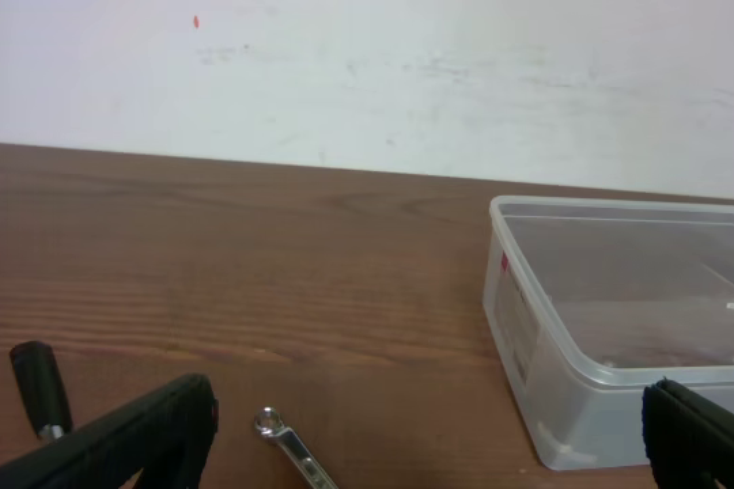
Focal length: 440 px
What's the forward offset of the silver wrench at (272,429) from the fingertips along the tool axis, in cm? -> 11.5 cm in the pointing direction.
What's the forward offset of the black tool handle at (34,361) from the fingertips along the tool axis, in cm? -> 14.4 cm in the pointing direction.
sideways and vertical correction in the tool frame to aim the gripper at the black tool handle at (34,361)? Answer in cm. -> Move 25.0 cm to the left and 11.5 cm down.
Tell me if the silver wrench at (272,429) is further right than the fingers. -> Nope.
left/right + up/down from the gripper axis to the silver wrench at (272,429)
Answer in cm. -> To line the gripper up with the silver wrench at (272,429) in its own frame, it should move 9.4 cm to the left and 14.1 cm down.
